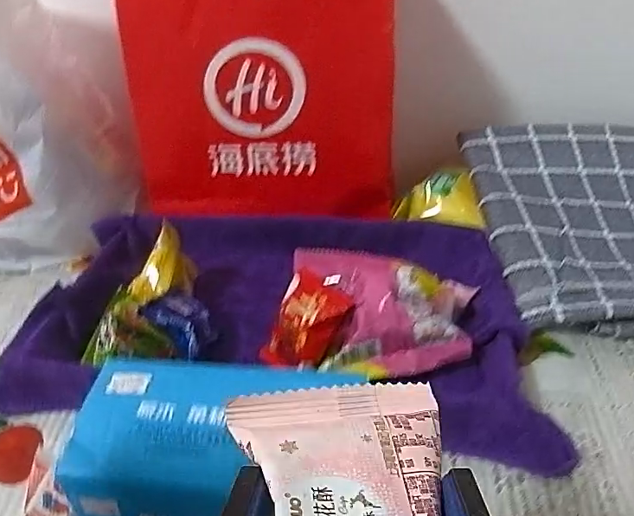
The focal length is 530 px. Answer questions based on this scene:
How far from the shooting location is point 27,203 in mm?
447

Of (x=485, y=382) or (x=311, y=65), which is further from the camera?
(x=311, y=65)

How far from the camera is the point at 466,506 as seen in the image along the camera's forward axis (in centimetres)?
8.9

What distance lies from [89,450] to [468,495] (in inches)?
8.20

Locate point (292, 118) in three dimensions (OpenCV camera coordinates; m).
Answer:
(-0.021, -0.116, 0.432)

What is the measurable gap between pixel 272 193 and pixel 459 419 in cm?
27.0

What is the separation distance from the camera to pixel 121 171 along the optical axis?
1.619ft

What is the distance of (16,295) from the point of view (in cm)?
46.1

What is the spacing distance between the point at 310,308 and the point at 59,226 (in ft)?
0.932

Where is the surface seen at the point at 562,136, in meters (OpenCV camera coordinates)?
(0.240, -0.129, 0.484)

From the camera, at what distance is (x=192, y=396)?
10.31 inches

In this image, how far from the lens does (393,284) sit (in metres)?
0.332

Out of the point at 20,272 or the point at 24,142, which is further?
the point at 20,272

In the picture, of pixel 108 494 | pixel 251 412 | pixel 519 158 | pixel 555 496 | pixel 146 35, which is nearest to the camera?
pixel 251 412

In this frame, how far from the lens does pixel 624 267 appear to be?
39.3cm

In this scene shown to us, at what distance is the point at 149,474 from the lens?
8.84 inches

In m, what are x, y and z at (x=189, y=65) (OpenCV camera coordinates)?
(-0.106, -0.162, 0.415)

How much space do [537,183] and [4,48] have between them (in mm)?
488

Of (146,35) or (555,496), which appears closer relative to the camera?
(555,496)

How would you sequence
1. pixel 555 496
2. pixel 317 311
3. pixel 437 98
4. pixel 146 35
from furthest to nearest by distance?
pixel 437 98, pixel 146 35, pixel 317 311, pixel 555 496

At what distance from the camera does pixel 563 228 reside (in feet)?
1.396

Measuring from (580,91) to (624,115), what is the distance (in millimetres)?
60

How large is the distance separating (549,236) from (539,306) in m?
0.077
